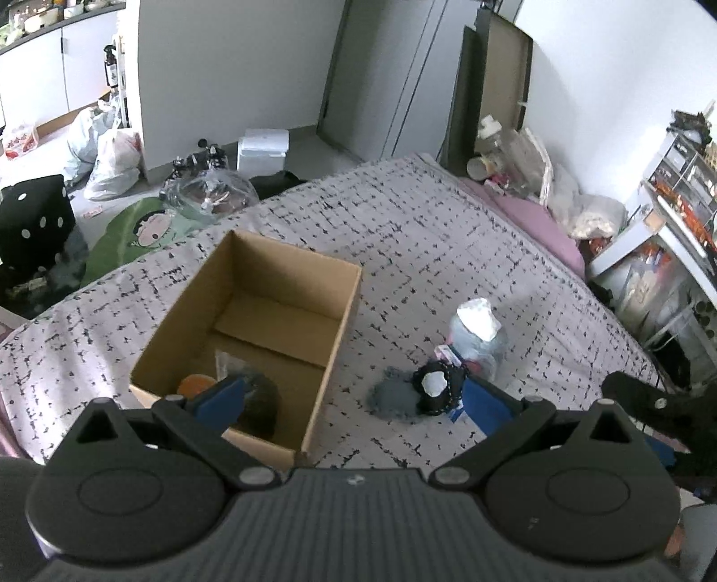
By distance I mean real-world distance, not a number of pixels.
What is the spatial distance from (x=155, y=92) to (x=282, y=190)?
623mm

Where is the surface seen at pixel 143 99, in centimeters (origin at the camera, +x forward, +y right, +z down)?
(82.5, -73.1, -69.3)

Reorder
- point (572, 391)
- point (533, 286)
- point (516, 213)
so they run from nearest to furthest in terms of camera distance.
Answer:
point (572, 391), point (533, 286), point (516, 213)

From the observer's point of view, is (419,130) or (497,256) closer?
(497,256)

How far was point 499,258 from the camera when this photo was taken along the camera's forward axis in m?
0.513

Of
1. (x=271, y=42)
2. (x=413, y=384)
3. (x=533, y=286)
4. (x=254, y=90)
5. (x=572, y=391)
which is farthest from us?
(x=254, y=90)

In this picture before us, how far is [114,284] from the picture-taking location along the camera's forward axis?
332mm

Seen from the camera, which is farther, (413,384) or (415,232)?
(415,232)

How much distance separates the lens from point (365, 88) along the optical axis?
4.026 ft

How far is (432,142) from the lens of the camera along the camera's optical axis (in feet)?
3.766

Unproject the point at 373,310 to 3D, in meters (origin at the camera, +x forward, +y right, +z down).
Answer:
(0.405, 0.022, 0.014)

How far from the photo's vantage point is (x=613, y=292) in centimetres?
84.6

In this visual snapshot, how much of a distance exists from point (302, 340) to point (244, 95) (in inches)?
47.85

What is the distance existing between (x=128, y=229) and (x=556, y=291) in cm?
121.5

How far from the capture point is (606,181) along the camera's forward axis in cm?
73.8

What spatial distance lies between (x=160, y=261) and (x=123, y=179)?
963mm

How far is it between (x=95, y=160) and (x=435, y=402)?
4.820 feet

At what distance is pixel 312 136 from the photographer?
4.994 feet

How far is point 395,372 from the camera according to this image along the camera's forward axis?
35.1cm

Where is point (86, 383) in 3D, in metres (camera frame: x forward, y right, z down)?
(0.260, -0.284, 0.090)

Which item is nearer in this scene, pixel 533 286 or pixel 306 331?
pixel 306 331

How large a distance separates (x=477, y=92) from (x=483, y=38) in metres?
0.142

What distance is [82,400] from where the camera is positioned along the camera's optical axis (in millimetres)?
248
